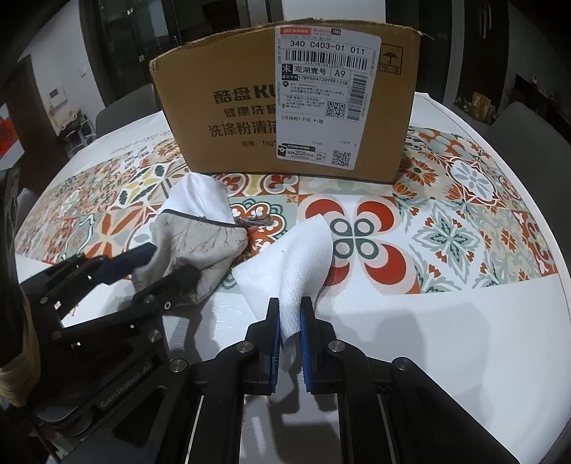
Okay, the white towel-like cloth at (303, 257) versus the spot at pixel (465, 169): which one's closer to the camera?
the white towel-like cloth at (303, 257)
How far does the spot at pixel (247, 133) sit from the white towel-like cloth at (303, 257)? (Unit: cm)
Just about 12.7 centimeters.
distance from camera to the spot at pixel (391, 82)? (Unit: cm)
Roughly 11.3 centimeters from the viewpoint.
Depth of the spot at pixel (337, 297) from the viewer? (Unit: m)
Approximately 0.137 meters.
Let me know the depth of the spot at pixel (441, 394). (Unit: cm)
Close to 4.6 centimeters.
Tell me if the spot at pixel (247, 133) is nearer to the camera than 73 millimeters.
Nope
